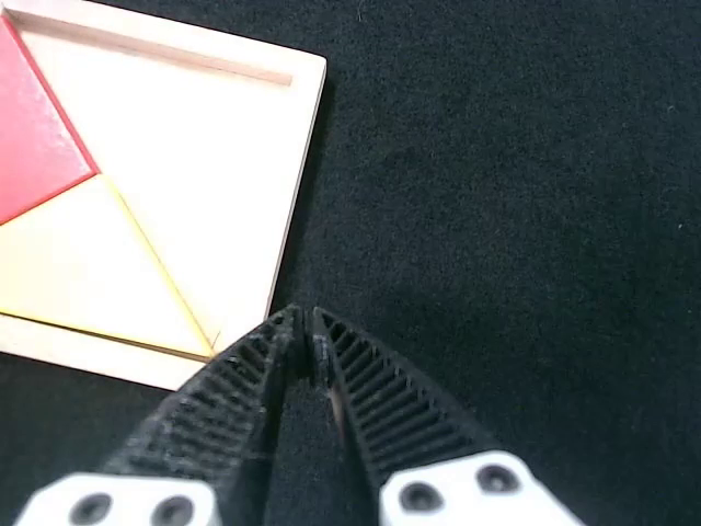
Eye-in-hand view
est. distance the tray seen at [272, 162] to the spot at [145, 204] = 1.8 in
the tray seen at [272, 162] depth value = 6.8 in
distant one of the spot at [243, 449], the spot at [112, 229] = the spot at [112, 229]
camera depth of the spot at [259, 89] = 7.0 in
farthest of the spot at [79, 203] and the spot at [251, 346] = the spot at [79, 203]
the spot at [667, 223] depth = 7.1 in
